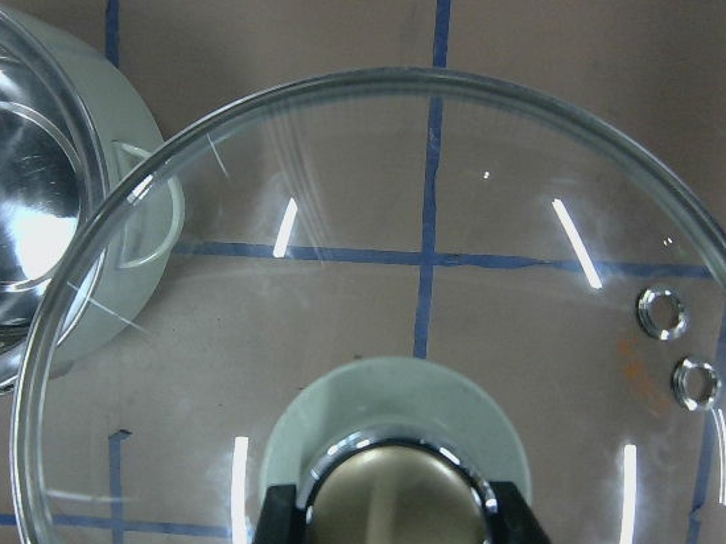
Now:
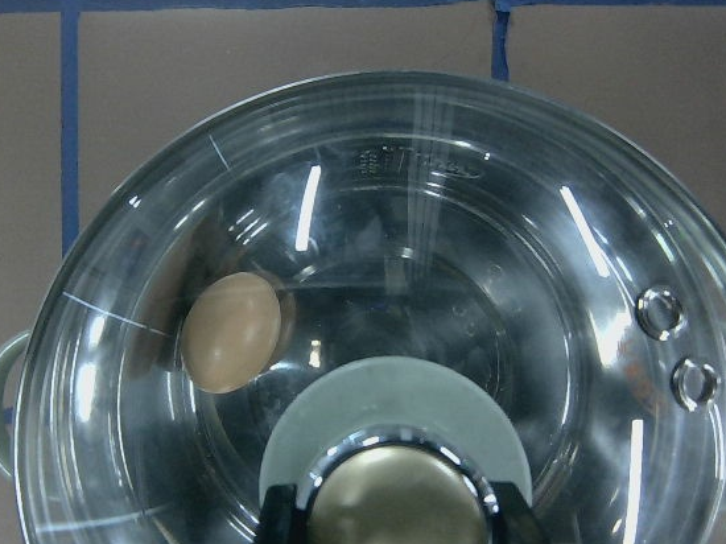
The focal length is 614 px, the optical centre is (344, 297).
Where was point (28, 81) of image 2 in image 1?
out of view
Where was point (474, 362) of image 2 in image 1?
[64, 188]
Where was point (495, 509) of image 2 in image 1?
moved
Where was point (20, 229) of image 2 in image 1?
out of view
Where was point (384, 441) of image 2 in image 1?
moved
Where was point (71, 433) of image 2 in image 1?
out of view
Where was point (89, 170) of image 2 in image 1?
out of view
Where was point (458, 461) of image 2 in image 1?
moved
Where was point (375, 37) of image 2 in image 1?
out of view
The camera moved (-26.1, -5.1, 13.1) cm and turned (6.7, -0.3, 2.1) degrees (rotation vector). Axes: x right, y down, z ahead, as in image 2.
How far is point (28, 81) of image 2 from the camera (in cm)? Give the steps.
Same point in image 1: out of view, so can't triangulate
Estimated depth: about 35.0 cm
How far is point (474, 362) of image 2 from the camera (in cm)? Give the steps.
Same point in image 1: (64, 188)
Lens distortion: small
Without the rotation = (64, 188) rotated by (-6.7, 0.3, -2.1) degrees = (69, 271)
Parallax in x = 69 - 474 = -405 px
Pixels from centre = 69 - 344 = -275 px
Depth = (focal length * move right - pixels from centre * move ahead) / parallax = (614 * (-26.1) - (-275) * 13.1) / (-405) = (-16025.4 - (-3602.5)) / (-405) = -12422.9 / (-405) = 30.7 cm
